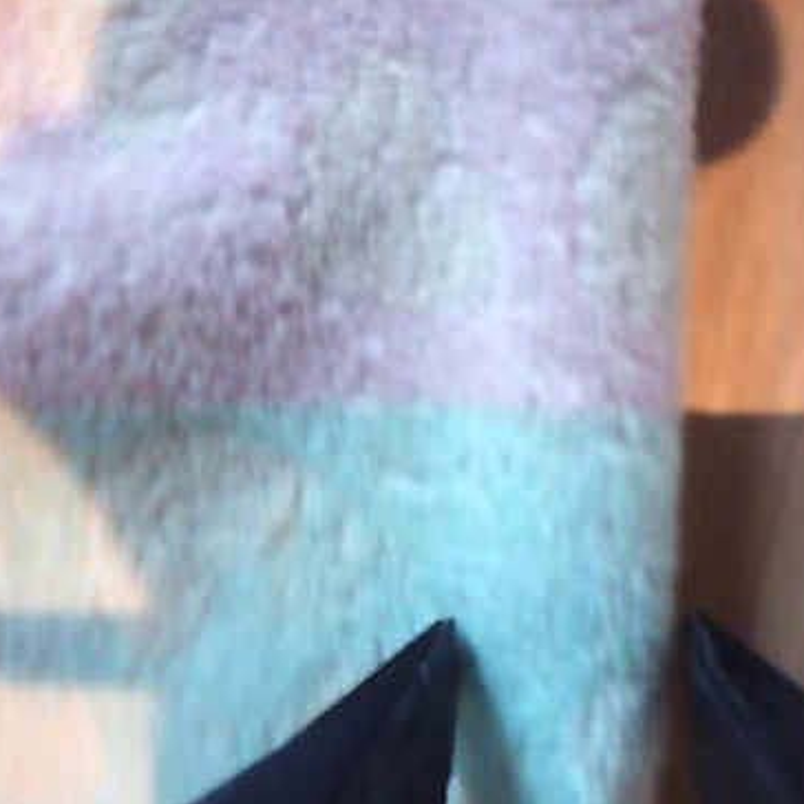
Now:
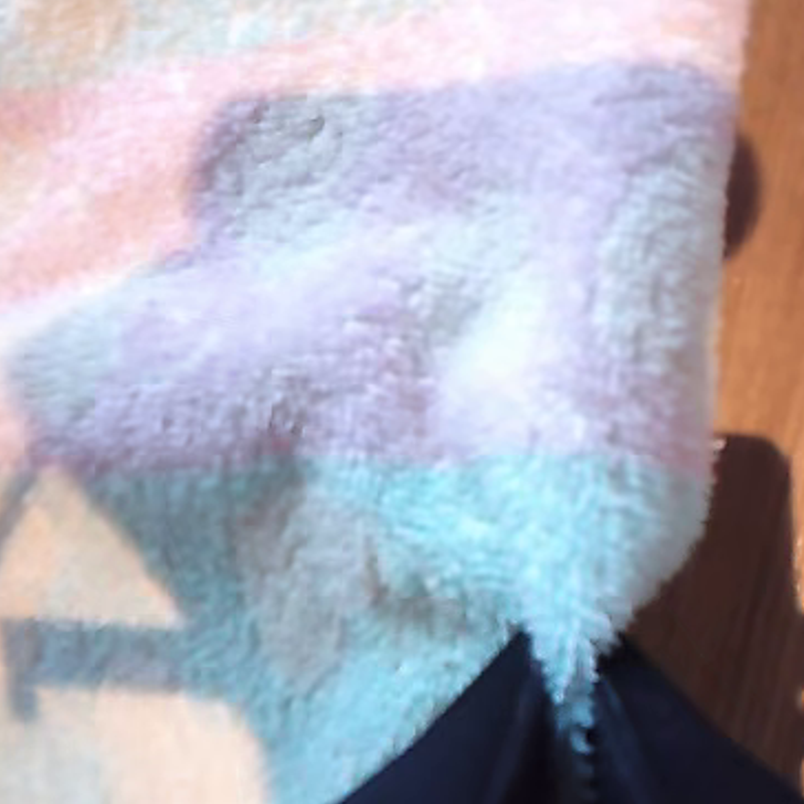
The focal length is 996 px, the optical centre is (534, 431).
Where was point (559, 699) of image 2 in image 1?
moved
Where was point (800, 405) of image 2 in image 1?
out of view
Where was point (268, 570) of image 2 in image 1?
[190, 524]
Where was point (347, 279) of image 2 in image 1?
[269, 170]
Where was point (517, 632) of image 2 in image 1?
moved
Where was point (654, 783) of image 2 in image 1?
on the gripper
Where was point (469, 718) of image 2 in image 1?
on the gripper
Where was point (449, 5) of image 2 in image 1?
out of view
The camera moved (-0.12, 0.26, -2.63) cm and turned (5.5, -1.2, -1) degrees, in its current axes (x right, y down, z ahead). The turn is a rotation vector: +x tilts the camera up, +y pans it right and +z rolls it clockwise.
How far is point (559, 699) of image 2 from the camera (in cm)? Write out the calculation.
Same point in image 1: it moved, so can't triangulate
Depth by eye ≈ 11.5 cm
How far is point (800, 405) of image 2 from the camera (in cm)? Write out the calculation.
Same point in image 1: out of view, so can't triangulate
Depth by eye ≈ 16.2 cm
